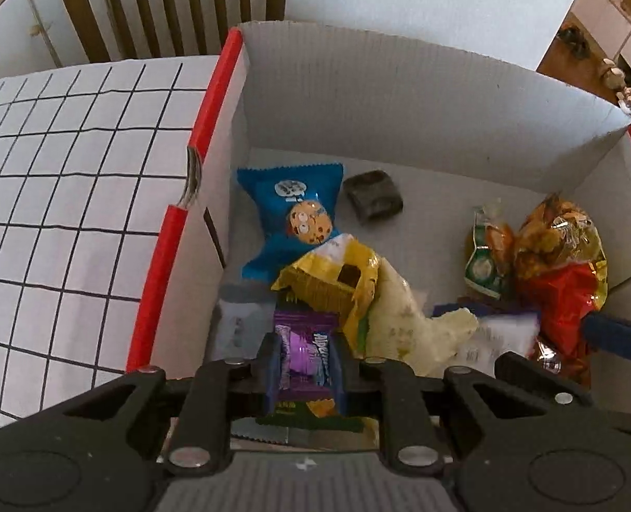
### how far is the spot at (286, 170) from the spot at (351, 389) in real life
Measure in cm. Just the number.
17.2

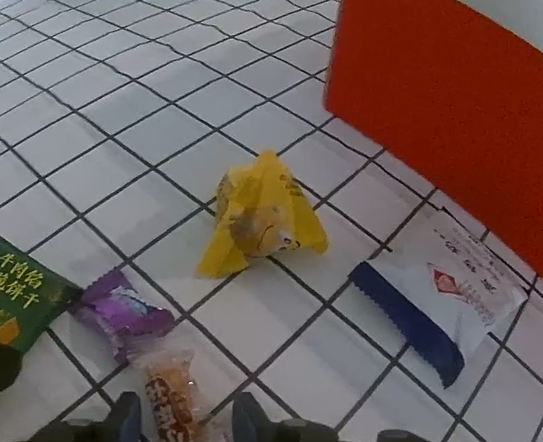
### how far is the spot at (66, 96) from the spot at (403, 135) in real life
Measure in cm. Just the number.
21.2

